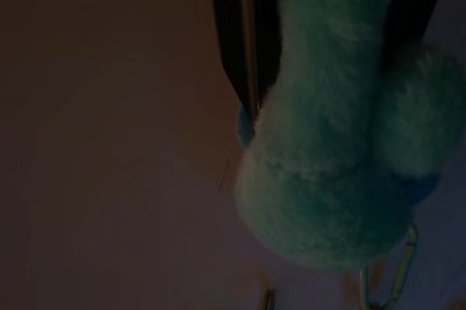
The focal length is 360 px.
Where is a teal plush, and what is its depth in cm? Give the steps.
Position in the image: (345, 129)
Endpoints: (267, 96), (459, 139)
Apparent size = √((459 − 267)² + (139 − 96)²) = 197 px
Physical size ≈ 3.6 cm
Depth = focal length × physical size ÷ apparent size = 360 × 3.6 ÷ 197 = 6.6 cm
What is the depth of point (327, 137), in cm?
6.3
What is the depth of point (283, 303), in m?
0.190
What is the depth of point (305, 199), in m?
0.069
